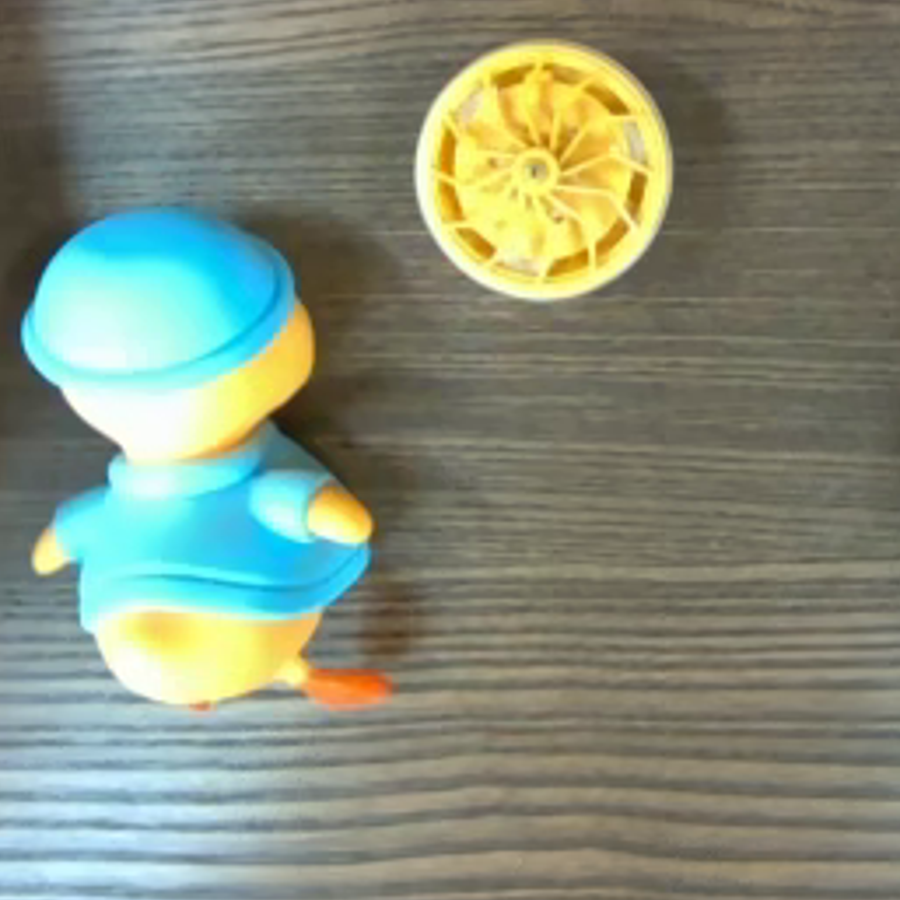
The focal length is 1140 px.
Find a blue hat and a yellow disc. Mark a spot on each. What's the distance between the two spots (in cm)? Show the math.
Blue hat: pixel (169, 292), depth ~ 21.6 cm
Yellow disc: pixel (541, 169), depth ~ 22.8 cm
Difference in the image plane ~ 7.5 cm
Depth difference = 22.8 - 21.6 = 1.2 cm
Total distance = sqrt(difference in the image plane**2 + depth difference**2) = sqrt(7.5**2 + 1.2**2) = 7.6 cm
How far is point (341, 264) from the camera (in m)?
0.259
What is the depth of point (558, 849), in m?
0.275
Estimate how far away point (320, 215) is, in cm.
25.8
